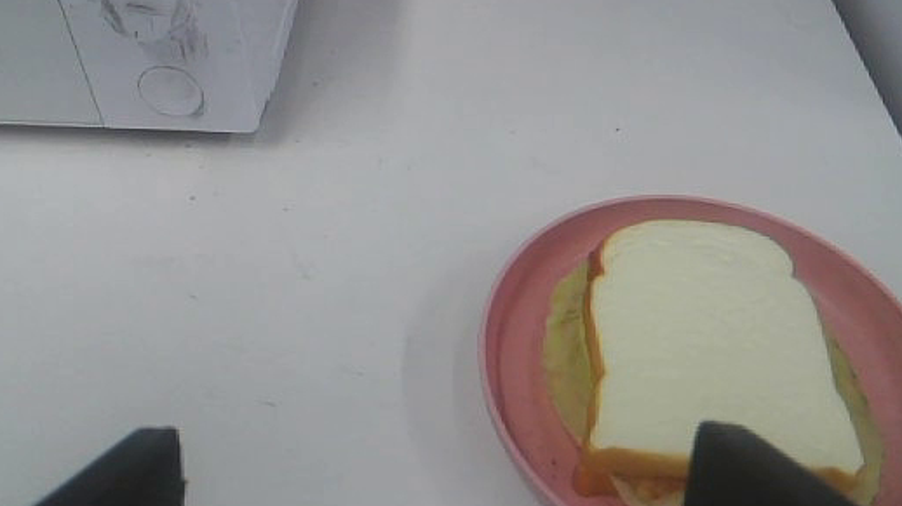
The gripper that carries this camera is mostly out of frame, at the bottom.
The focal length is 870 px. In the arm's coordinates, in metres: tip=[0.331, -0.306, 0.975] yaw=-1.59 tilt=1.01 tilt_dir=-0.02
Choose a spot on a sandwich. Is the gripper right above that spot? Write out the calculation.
Sandwich: pixel (714, 339)
Going straight down, the gripper lands: below the picture
Error right in the picture ~ 0.129 m
Error up in the picture ~ 0.154 m
Picture right, in the arm's axes = (cos(yaw), sin(yaw)) = (cos(-1.59), sin(-1.59)) = (-0.019, -1.000)
Picture up, in the arm's axes = (-sin(yaw), cos(yaw)) = (1.000, -0.019)
Move = error right * picture right + error up * picture up = 0.129 * (-0.019, -1.000) + 0.154 * (1.000, -0.019) = (0.152, -0.132) m
New position = tip + move = (0.331, -0.306) + (0.152, -0.132) = (0.483, -0.438) m
Length of the move = sqrt(0.152**2 + (-0.132)**2) = 0.201 m
Lined up (within 0.02 m)? 0.201 >= 0.02, so no
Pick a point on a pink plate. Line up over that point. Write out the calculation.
Pink plate: pixel (512, 357)
Going straight down, the gripper lands: below the picture
Error right in the picture ~ 0.046 m
Error up in the picture ~ 0.168 m
Picture right, in the arm's axes = (cos(yaw), sin(yaw)) = (cos(-1.59), sin(-1.59)) = (-0.019, -1.000)
Picture up, in the arm's axes = (-sin(yaw), cos(yaw)) = (1.000, -0.019)
Move = error right * picture right + error up * picture up = 0.046 * (-0.019, -1.000) + 0.168 * (1.000, -0.019) = (0.167, -0.049) m
New position = tip + move = (0.331, -0.306) + (0.167, -0.049) = (0.498, -0.355) m
Length of the move = sqrt(0.167**2 + (-0.049)**2) = 0.174 m
Lined up to begin with (within 0.02 m)? 0.174 >= 0.02, so no
